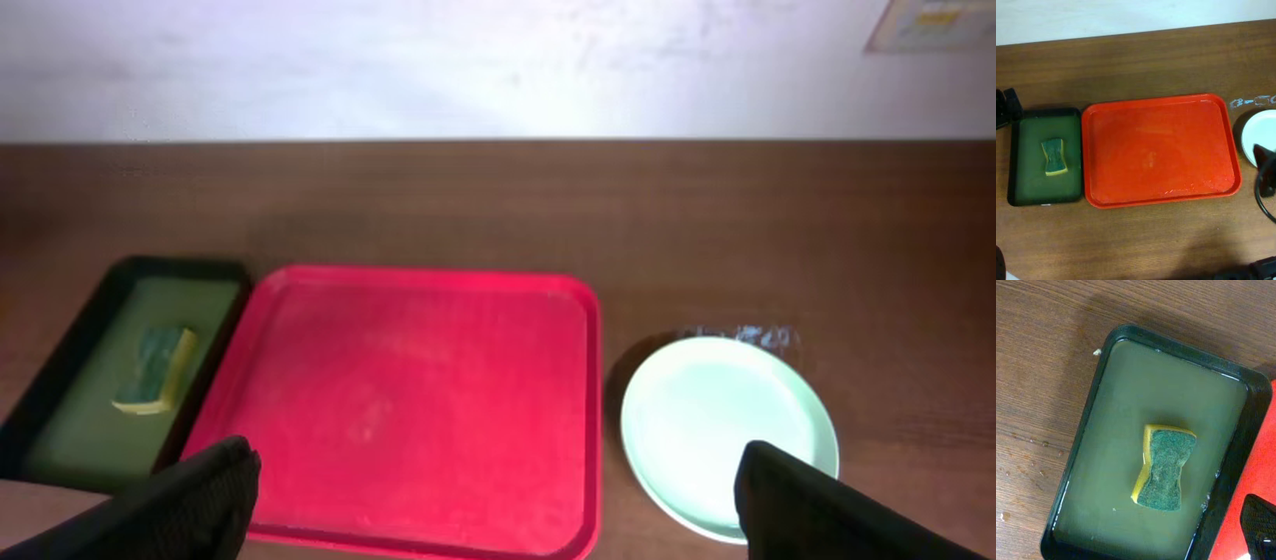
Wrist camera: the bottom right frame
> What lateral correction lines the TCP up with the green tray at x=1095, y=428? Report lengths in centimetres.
left: 2.9 cm
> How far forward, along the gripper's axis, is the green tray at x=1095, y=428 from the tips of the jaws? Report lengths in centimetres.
19.4 cm
